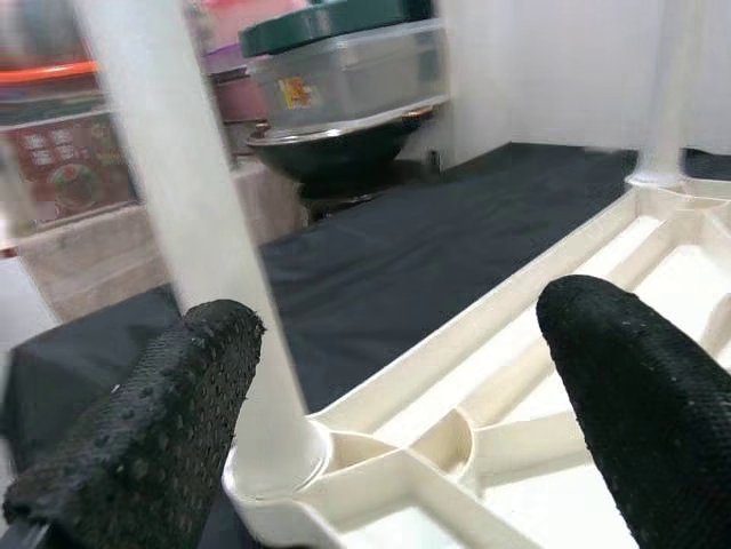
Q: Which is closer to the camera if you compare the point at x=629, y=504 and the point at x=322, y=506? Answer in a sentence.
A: Of the point at x=629, y=504 and the point at x=322, y=506, the lower depth value goes to the point at x=629, y=504.
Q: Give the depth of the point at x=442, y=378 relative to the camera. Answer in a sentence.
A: Looking through the camera, the point at x=442, y=378 is about 28.5 centimetres away.
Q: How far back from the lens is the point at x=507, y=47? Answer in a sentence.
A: Seen from the camera, the point at x=507, y=47 lies at a depth of 80.0 centimetres.
